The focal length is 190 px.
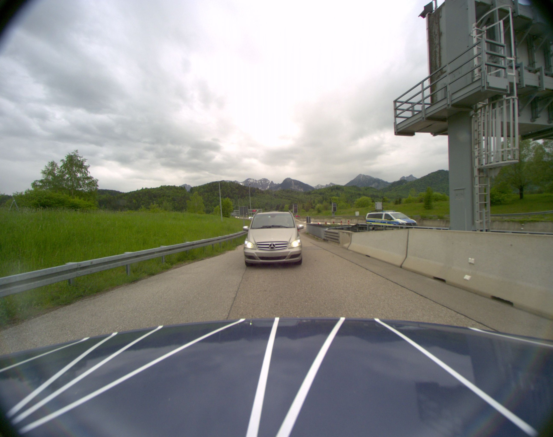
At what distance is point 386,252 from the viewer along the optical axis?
654cm

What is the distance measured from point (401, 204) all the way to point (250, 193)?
46048 mm

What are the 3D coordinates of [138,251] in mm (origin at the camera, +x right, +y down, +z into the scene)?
(-5786, 1263, 8065)

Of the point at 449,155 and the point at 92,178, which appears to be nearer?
the point at 449,155

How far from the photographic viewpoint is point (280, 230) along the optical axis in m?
6.54

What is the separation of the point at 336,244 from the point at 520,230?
15812 mm

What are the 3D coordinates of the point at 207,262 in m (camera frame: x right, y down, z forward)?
(-2.83, 1.70, 7.86)

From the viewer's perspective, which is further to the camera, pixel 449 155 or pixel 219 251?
pixel 219 251

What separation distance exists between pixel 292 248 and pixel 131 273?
4812 mm

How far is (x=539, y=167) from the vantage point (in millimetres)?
29420

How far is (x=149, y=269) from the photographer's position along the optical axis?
6.65 meters

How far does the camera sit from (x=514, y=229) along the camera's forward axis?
1524cm

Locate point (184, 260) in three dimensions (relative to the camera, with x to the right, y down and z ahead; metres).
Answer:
(-3.75, 1.58, 7.79)

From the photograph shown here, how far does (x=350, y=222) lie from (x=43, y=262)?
36.1 metres

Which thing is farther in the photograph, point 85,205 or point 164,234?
point 85,205

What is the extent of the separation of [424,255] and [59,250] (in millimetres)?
11045

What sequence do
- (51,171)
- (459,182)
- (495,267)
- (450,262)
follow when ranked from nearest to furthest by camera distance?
(495,267) < (450,262) < (459,182) < (51,171)

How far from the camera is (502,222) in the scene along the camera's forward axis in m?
16.0

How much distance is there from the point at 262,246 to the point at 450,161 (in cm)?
703

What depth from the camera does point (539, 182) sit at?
3001cm

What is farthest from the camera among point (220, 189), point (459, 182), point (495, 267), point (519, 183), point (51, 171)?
point (519, 183)

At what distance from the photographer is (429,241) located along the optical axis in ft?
16.1

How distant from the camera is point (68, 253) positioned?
6303 millimetres
